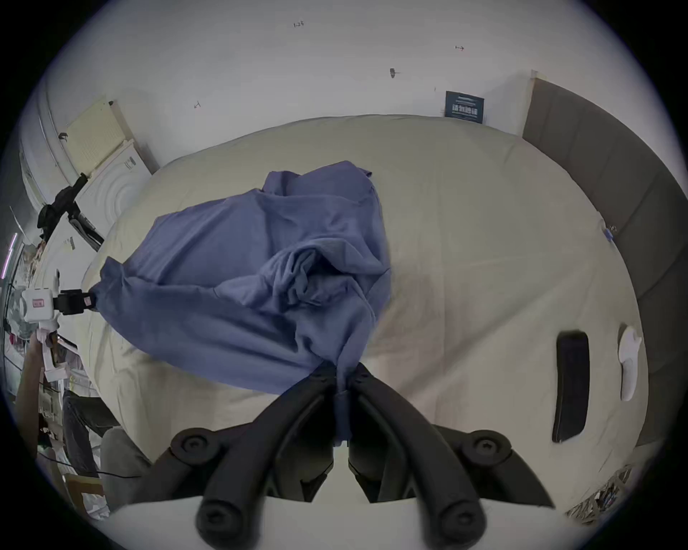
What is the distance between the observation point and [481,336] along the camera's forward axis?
0.619 ft

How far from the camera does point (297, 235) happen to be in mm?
264

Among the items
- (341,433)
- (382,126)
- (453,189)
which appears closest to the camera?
(341,433)

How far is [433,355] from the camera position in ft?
0.623

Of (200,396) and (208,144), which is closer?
(200,396)

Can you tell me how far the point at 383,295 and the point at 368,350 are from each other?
64 mm

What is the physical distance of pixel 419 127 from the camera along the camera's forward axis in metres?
0.515

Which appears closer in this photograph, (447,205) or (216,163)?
(447,205)

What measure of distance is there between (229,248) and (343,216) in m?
0.177

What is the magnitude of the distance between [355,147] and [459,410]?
0.558 m

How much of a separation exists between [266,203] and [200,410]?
1.020 feet

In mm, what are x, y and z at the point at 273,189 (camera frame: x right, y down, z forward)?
(-121, -148, 317)

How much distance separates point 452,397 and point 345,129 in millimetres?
726

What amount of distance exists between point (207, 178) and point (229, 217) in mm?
360

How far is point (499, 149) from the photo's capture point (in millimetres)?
406

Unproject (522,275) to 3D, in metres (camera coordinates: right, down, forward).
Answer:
(0.246, 0.000, 0.211)

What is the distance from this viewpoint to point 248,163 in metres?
0.501

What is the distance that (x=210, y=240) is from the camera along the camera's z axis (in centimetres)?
30.1

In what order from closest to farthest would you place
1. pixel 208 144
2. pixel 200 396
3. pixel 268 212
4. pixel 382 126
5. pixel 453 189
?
pixel 200 396 → pixel 268 212 → pixel 453 189 → pixel 382 126 → pixel 208 144

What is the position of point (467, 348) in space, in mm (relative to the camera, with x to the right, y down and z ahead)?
(134, 79, 186)

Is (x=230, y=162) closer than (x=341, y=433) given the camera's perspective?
No

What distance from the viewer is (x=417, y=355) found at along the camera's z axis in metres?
0.193

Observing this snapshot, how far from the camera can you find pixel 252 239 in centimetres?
27.3
